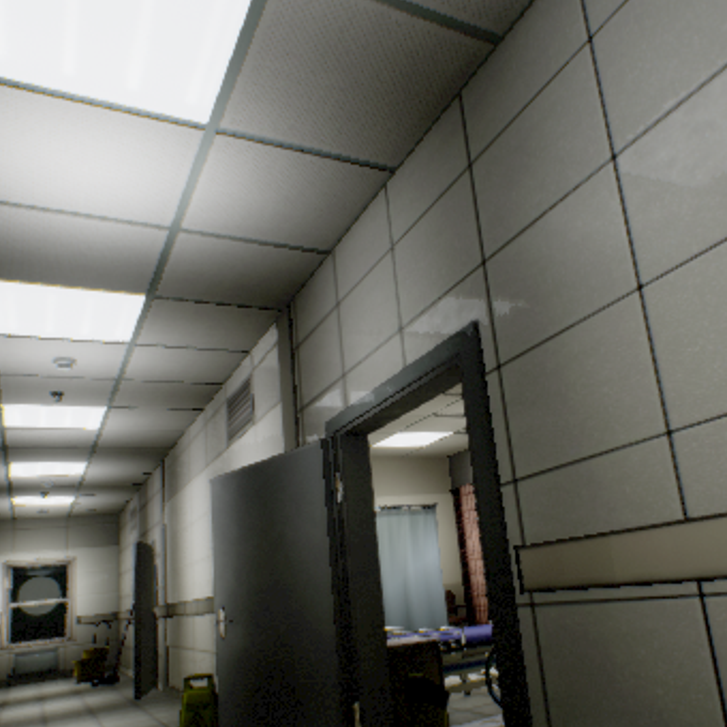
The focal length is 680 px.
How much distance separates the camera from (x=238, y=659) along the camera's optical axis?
4810 millimetres

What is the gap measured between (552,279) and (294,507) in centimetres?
263

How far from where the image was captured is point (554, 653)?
2.42m

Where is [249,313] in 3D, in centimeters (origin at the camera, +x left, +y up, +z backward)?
(87, 37, -557)

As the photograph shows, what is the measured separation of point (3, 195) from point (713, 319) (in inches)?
141

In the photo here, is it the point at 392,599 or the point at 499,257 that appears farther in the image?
the point at 392,599

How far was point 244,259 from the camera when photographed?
4.72 meters

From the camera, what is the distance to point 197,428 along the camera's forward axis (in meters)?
8.48

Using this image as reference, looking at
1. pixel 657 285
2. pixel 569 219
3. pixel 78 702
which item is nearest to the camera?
pixel 657 285

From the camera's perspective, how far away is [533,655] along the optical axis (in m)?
2.53

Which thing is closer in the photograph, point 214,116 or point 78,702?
point 214,116

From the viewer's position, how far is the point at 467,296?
3.13 m

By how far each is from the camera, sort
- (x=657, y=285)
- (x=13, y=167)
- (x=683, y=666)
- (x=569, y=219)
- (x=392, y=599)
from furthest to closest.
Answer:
(x=392, y=599), (x=13, y=167), (x=569, y=219), (x=657, y=285), (x=683, y=666)

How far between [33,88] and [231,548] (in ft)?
10.5

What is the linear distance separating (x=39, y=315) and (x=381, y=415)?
9.39 ft

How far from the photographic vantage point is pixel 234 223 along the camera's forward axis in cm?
428

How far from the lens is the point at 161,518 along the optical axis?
10.5 metres

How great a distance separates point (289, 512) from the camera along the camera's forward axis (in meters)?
4.58

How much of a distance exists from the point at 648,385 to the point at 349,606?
267 centimetres

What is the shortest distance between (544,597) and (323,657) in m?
2.06

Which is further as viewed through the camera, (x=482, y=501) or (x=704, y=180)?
(x=482, y=501)

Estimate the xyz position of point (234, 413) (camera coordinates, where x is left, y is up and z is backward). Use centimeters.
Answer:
(123, -52, -689)

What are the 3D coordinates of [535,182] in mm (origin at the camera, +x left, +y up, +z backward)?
(-698, 711, -2723)
